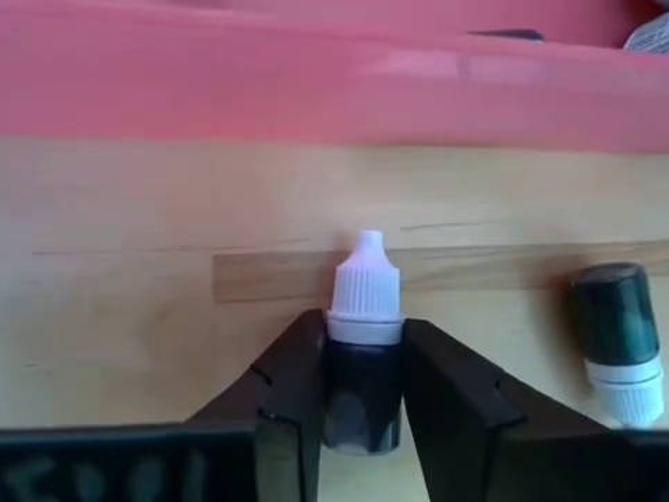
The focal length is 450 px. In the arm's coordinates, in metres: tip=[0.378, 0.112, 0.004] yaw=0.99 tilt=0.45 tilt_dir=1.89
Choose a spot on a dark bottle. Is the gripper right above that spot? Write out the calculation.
Dark bottle: at (361, 377)
Spot straight below the gripper: (367, 334)
Offset right in the image ≈ -0.008 m
Offset up in the image ≈ -0.005 m
Image right, in the arm's axes = (cos(yaw), sin(yaw)) = (cos(0.99), sin(0.99)) = (0.549, 0.836)
Image up, in the arm's axes = (-sin(yaw), cos(yaw)) = (-0.836, 0.549)
Move = offset right × image right + offset up × image up = -0.008 × (0.549, 0.836) + (-0.005) × (-0.836, 0.549) = (0.000, -0.009) m
Goal = tip + move = (0.378, 0.112) + (0.000, -0.009) = (0.378, 0.103) m
Distance to move = √(0.000² + (-0.009)²) = 0.009 m
Lined up (within 0.02 m)? 0.009 < 0.02, so yes
